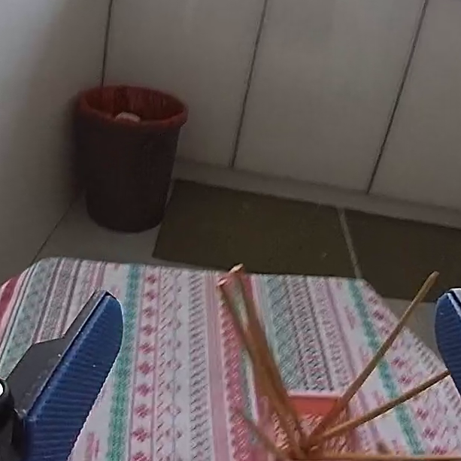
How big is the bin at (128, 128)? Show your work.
True span ~ 36.8 cm
Opposite edges: (131, 86), (131, 232)
Span in pixels = 232 - 86 = 146 px
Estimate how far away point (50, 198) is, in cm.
95.9
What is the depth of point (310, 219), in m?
1.318
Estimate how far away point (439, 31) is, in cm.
113.9
